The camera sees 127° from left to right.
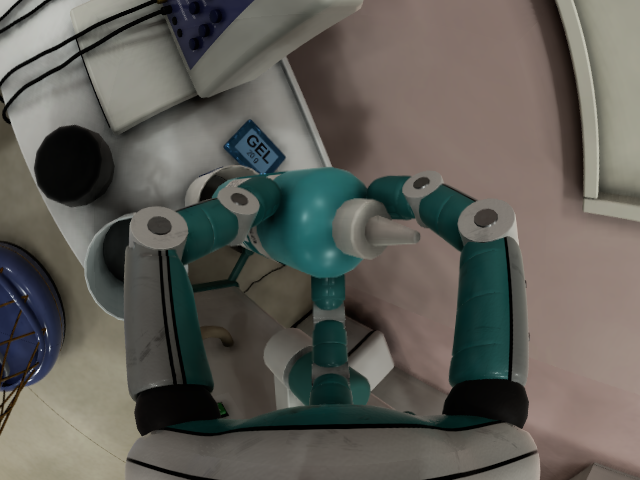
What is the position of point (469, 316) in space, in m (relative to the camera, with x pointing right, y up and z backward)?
(0.033, -0.017, -0.057)

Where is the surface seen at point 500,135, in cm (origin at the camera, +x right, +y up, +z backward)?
(21.5, 12.4, -28.1)

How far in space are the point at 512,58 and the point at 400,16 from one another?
0.488 feet

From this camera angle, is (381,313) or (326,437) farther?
(381,313)

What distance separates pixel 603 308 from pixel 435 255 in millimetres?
309

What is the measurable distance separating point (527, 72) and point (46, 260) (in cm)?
143.2

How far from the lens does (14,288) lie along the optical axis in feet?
1.830

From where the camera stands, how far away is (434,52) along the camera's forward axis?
27.9 centimetres

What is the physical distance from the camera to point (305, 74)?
18.39 inches

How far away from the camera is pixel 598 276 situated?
0.248m

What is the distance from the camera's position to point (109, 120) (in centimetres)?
21.0

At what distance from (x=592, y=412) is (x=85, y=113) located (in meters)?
1.363

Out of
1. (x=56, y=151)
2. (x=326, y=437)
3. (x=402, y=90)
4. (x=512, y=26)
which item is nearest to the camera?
(x=326, y=437)

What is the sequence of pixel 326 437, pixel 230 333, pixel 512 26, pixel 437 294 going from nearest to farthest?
pixel 326 437, pixel 512 26, pixel 437 294, pixel 230 333

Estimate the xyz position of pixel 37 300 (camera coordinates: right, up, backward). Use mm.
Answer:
(-971, -208, -634)

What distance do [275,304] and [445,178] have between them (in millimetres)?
1207

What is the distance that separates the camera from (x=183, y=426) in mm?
39

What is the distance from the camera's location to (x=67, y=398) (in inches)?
32.60

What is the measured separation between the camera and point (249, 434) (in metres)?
0.029

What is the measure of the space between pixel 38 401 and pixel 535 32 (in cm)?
189.8

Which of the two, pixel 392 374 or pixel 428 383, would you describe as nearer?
pixel 428 383

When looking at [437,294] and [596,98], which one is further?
[437,294]

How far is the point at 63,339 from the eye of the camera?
0.794m
